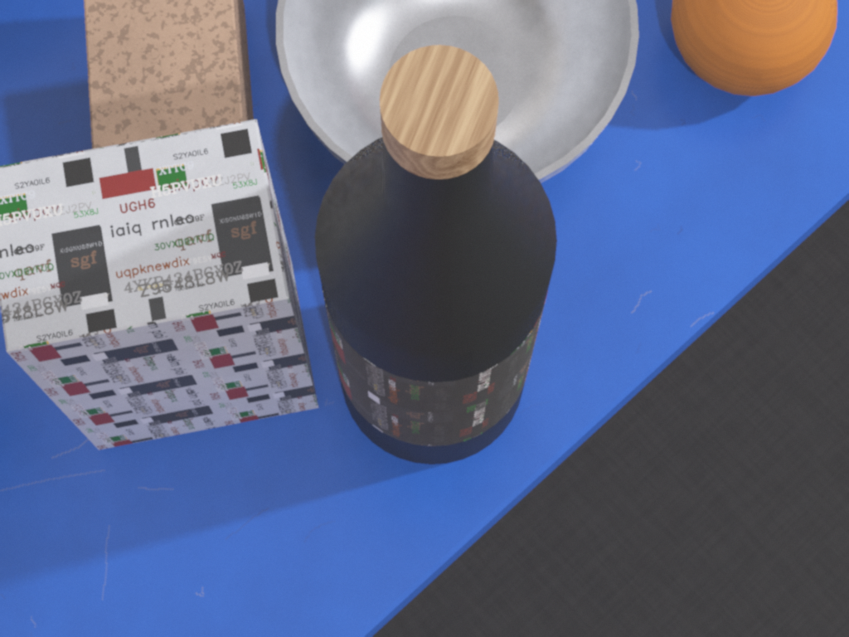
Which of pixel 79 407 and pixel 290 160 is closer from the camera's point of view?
pixel 79 407

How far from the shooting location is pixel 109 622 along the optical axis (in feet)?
2.335

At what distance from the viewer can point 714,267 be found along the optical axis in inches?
29.53

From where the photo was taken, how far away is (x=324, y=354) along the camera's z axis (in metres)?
0.740

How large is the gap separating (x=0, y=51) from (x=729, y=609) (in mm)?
788

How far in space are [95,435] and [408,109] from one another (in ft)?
0.993

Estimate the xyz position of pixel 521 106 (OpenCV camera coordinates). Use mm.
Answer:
(42, -91, 764)

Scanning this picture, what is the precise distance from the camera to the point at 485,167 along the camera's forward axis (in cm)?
47.4

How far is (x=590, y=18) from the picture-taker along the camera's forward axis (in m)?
0.751

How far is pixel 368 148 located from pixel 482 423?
0.502 feet

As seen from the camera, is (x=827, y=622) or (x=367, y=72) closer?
(x=367, y=72)

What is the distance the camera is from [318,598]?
2.343 ft

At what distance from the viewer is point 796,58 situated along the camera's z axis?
724 mm

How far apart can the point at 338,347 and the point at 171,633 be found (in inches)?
6.44

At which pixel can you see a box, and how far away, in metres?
(153, 285), 0.572 metres

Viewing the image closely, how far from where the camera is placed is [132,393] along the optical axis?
2.134ft

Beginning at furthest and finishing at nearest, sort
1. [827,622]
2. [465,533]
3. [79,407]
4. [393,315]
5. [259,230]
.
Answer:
[827,622] > [465,533] > [79,407] > [259,230] > [393,315]

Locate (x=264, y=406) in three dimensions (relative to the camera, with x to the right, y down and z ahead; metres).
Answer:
(-0.064, 0.035, 0.713)
